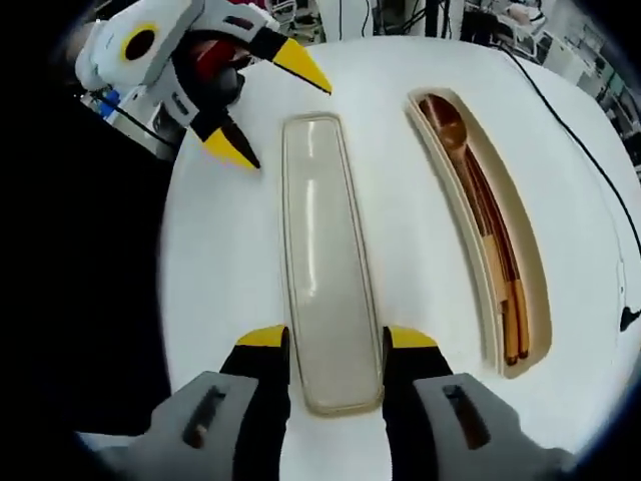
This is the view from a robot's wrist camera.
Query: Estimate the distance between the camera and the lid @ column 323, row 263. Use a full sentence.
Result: Along the camera's viewing axis, the lid @ column 323, row 263 is 5.5 inches out.
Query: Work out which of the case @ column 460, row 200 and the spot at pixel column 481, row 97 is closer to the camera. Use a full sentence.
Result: Depth-wise, of the case @ column 460, row 200 and the spot at pixel column 481, row 97, the nearer is the case @ column 460, row 200.
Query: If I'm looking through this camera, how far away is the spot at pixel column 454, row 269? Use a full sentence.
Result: The spot at pixel column 454, row 269 appears at a camera distance of 4.8 inches.
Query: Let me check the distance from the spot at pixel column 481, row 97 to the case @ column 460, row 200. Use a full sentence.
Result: From the spot at pixel column 481, row 97 to the case @ column 460, row 200 it is 6.7 inches.
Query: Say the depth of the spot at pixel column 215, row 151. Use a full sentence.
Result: The camera is separated from the spot at pixel column 215, row 151 by 5.6 inches.
